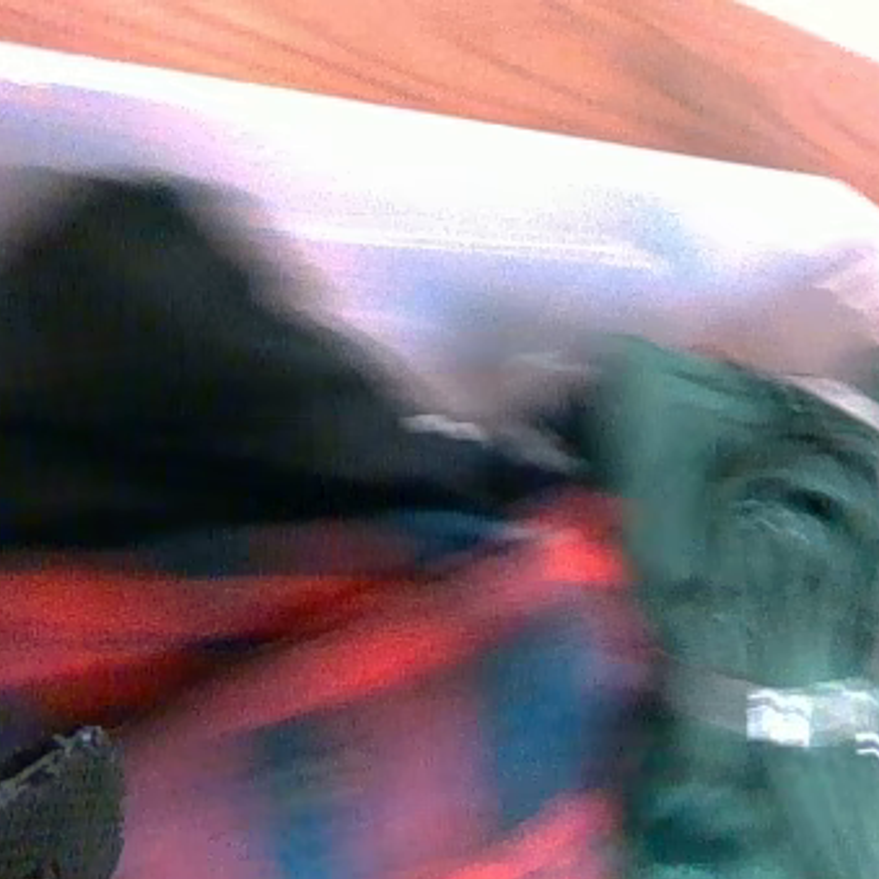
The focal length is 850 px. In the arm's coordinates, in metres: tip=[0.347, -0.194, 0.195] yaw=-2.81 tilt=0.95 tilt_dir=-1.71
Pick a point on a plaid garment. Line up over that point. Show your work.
Plaid garment: pixel (369, 703)
Spot straight below the gripper: (250, 767)
Offset right in the picture ≈ 0.024 m
Offset up in the picture ≈ 0.014 m
Picture right, in the arm's axes = (cos(yaw), sin(yaw)) = (cos(-2.81), sin(-2.81)) = (-0.946, -0.326)
Picture up, in the arm's axes = (-sin(yaw), cos(yaw)) = (0.326, -0.946)
Move = offset right · picture right + offset up · picture up = 0.024 · (-0.946, -0.326) + 0.014 · (0.326, -0.946) = (-0.018, -0.021) m
Goal = tip + move = (0.347, -0.194) + (-0.018, -0.021) = (0.329, -0.215) m
Distance to move = √((-0.018)² + (-0.021)²) = 0.028 m
Lined up before the move (within 0.02 m)? 0.028 ≥ 0.02, so no
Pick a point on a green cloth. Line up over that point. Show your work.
Green cloth: pixel (776, 493)
Spot straight below the gripper: (250, 767)
Offset right in the picture ≈ 0.128 m
Offset up in the picture ≈ 0.074 m
Picture right, in the arm's axes = (cos(yaw), sin(yaw)) = (cos(-2.81), sin(-2.81)) = (-0.946, -0.326)
Picture up, in the arm's axes = (-sin(yaw), cos(yaw)) = (0.326, -0.946)
Move = offset right · picture right + offset up · picture up = 0.128 · (-0.946, -0.326) + 0.074 · (0.326, -0.946) = (-0.097, -0.112) m
Goal = tip + move = (0.347, -0.194) + (-0.097, -0.112) = (0.250, -0.306) m
Distance to move = √((-0.097)² + (-0.112)²) = 0.148 m
Lined up before the move (within 0.02 m)? 0.148 ≥ 0.02, so no
